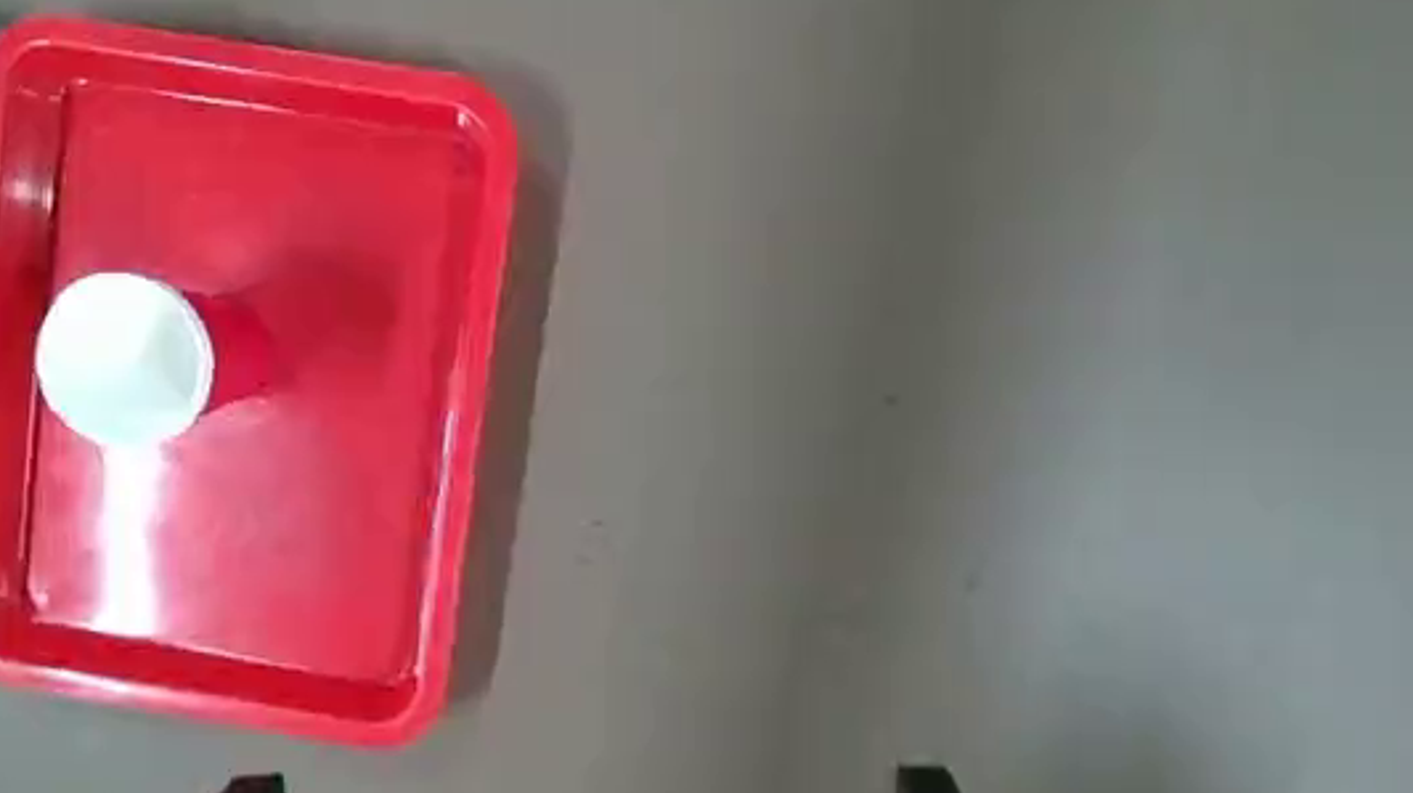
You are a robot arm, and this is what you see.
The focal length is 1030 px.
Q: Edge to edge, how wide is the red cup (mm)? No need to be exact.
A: 67
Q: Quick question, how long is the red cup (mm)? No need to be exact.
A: 108
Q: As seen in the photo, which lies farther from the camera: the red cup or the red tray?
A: red tray
